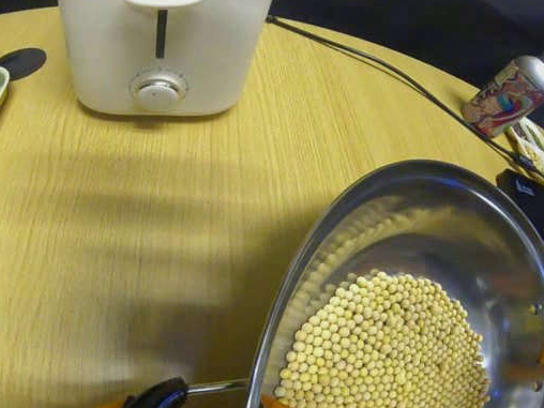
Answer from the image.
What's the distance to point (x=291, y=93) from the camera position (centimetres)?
29.7 centimetres.
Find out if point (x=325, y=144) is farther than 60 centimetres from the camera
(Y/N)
N.
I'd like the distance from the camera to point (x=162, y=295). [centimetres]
17.1 centimetres.
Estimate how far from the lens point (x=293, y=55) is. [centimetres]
33.7 centimetres.
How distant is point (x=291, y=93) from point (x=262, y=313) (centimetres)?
21.6 centimetres.
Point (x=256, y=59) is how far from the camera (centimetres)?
31.2 centimetres.
